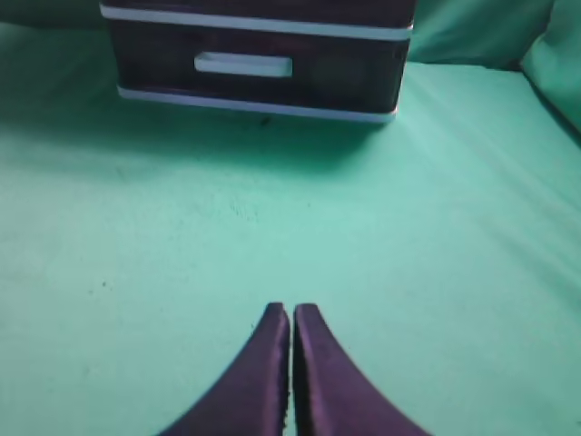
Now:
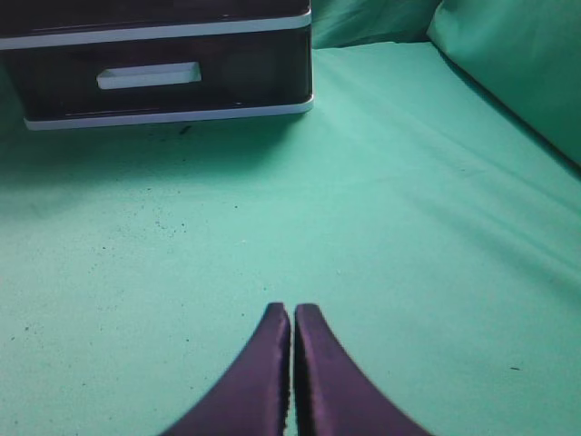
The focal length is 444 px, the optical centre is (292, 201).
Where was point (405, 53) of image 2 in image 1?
[494, 79]
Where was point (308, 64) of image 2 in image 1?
[398, 78]
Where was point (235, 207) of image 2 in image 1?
[308, 206]
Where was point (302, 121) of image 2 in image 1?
[383, 131]
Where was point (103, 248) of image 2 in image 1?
[180, 222]
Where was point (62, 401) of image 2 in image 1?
[130, 359]
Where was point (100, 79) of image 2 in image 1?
[197, 60]
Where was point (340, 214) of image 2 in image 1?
[412, 233]
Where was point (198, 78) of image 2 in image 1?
[289, 74]
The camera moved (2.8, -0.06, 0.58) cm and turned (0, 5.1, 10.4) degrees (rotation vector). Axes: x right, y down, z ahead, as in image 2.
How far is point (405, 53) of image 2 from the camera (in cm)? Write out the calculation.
Same point in image 1: (494, 79)
Lens distortion: small
With the camera's turn undone = (494, 79) rotated by (0, -5.1, -10.4) degrees = (424, 53)
Shift in x = 424 - 405 = 19 px
Pixels from centre = 424 - 292 = 132 px
Depth = (focal length * move right - pixels from centre * move ahead) / shift = (444 * 2.8 - 132 * 0.58) / 19 = (1243.2 - 76.56) / 19 = 1166.64 / 19 = 61.4 cm
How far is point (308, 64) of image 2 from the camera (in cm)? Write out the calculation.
Same point in image 1: (398, 78)
Lens distortion: small
With the camera's turn undone = (398, 78) rotated by (0, -5.1, -10.4) degrees = (334, 66)
Shift in x = 334 - 308 = 26 px
Pixels from centre = 334 - 292 = 42 px
Depth = (focal length * move right - pixels from centre * move ahead) / shift = (444 * 2.8 - 42 * 0.58) / 26 = (1243.2 - 24.36) / 26 = 1218.84 / 26 = 46.9 cm
